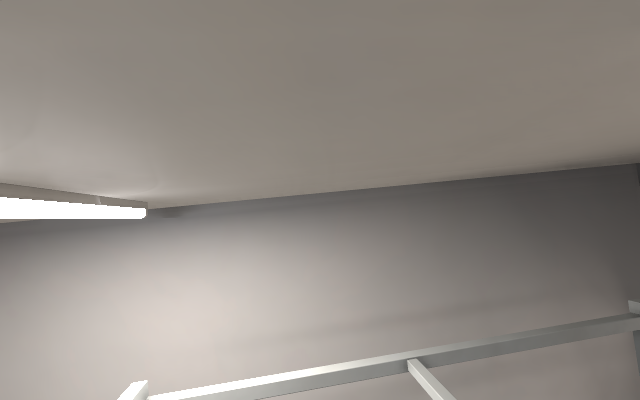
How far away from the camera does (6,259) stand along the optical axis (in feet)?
5.016

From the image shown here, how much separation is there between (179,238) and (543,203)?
2234 mm

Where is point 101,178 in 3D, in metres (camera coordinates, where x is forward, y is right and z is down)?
(0.662, -0.480, -0.047)

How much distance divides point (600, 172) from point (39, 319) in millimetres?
3424

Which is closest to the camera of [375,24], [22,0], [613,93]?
[22,0]

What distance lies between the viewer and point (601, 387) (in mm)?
1913

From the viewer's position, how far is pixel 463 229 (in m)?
1.861

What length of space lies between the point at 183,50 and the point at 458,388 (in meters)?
2.197

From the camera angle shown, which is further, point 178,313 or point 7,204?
point 178,313

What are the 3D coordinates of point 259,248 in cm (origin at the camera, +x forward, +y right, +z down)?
(169.5, -34.0, 27.2)

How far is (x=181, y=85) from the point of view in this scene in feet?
0.900

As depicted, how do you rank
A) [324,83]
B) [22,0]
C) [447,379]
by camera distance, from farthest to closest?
[447,379], [324,83], [22,0]

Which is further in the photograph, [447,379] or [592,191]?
[592,191]

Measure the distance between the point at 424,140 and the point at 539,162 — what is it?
40.32 inches

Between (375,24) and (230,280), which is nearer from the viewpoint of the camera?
(375,24)

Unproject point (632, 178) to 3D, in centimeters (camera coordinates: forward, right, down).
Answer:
(204.4, 211.7, -14.6)

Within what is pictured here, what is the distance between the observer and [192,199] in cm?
135.0

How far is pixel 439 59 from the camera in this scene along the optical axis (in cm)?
27.6

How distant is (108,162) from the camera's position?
1.731 ft

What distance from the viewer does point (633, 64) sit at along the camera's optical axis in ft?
1.101

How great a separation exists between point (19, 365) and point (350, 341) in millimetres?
1690

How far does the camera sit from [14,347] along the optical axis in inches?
59.39

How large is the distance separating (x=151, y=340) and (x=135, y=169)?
1.372 m
